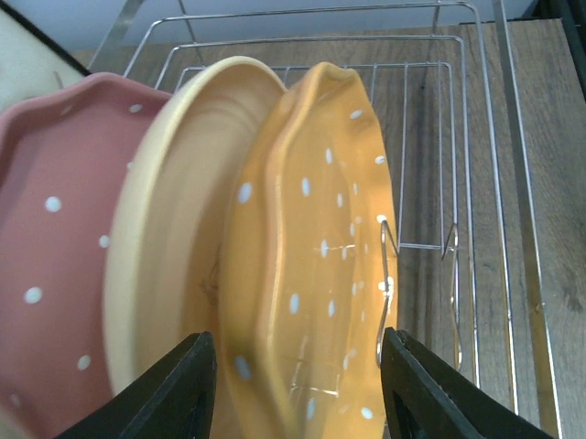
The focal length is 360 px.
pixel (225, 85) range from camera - 15 cm.
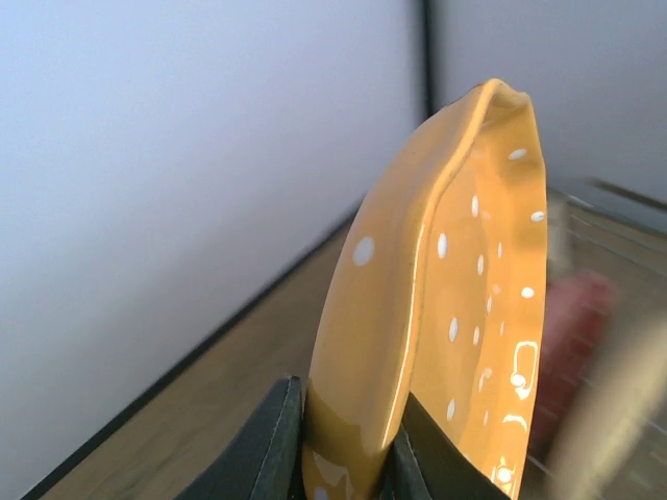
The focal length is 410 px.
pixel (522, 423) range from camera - 20 cm.
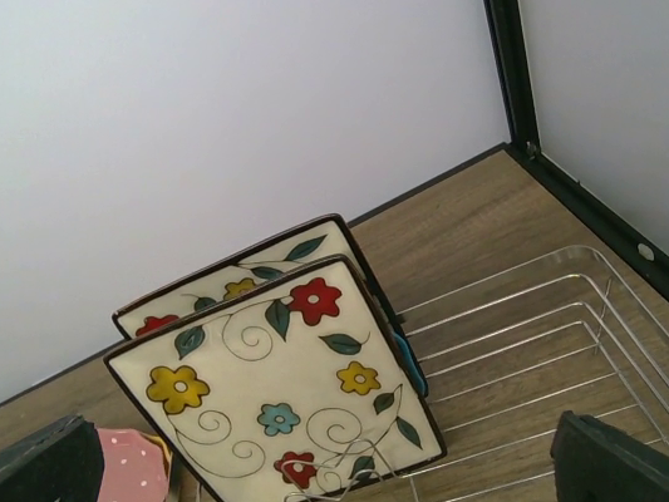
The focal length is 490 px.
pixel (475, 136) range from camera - 73 cm.
